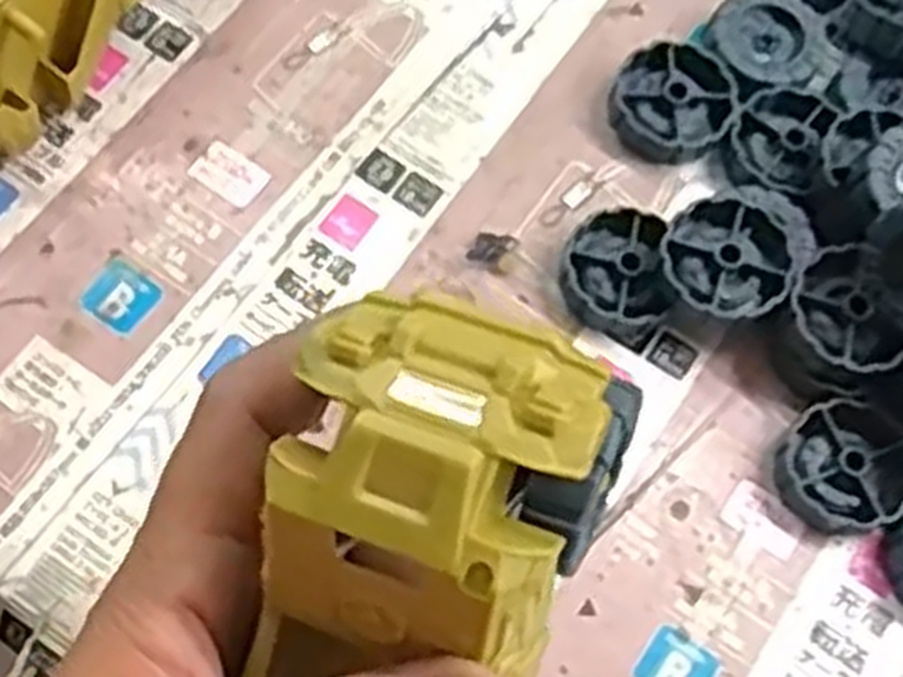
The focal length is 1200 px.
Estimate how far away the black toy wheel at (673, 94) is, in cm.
39.0
